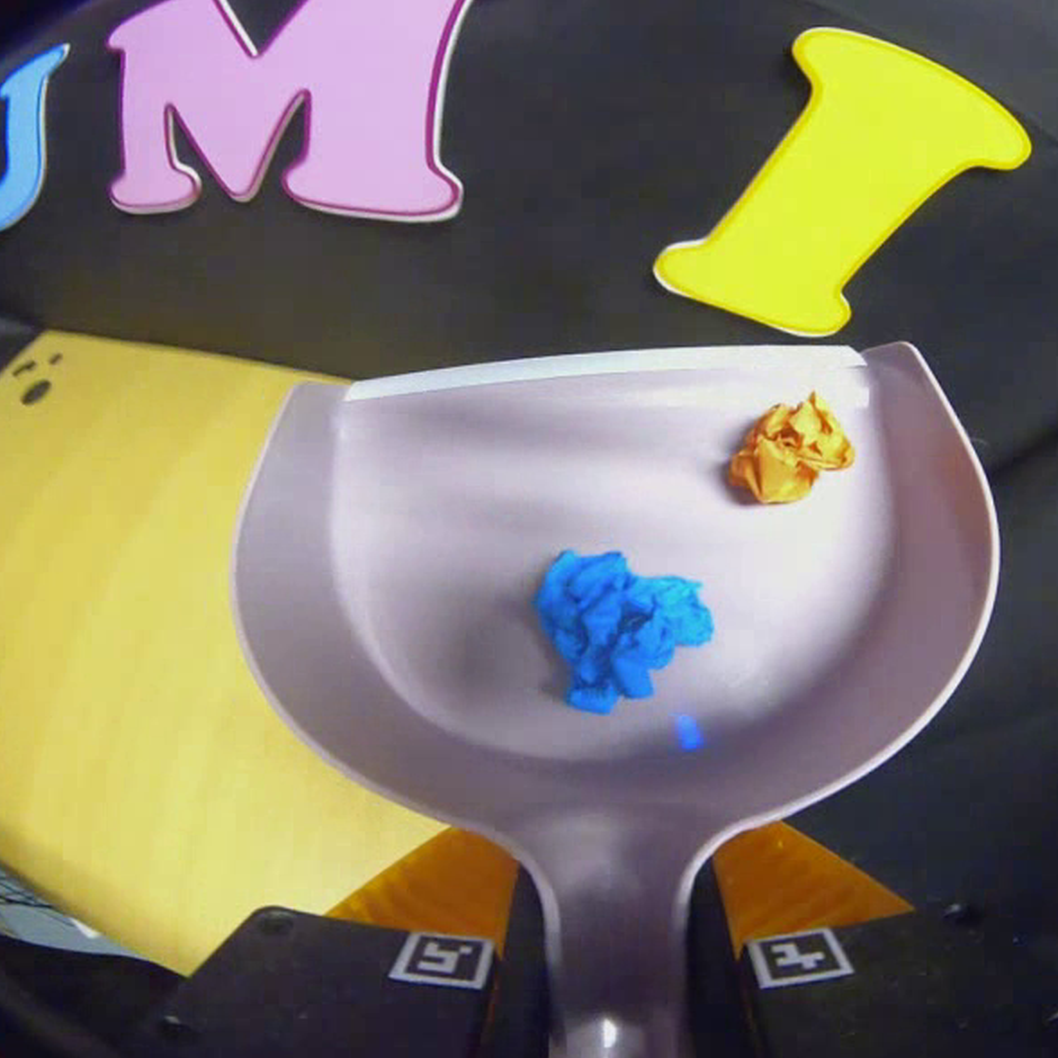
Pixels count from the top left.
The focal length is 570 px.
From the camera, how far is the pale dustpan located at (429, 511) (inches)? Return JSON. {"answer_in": 6.5}
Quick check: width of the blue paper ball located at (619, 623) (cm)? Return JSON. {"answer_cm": 4.2}
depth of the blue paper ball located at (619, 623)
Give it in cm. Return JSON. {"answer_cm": 14.7}
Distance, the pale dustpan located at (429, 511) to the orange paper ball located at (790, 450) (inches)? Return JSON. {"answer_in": 4.2}
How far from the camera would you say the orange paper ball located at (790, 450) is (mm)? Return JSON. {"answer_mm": 158}
